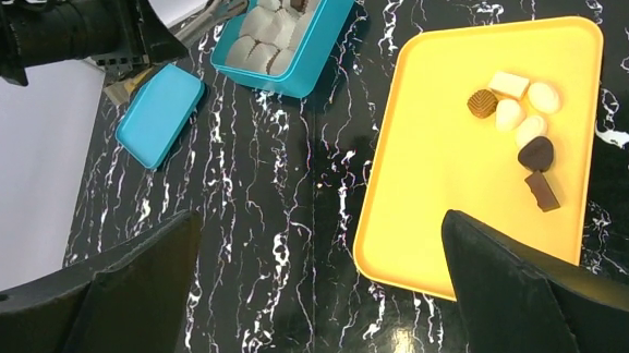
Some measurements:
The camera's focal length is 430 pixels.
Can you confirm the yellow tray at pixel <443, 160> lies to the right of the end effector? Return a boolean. true
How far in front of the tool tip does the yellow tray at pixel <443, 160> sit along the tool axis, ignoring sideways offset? 8.9in
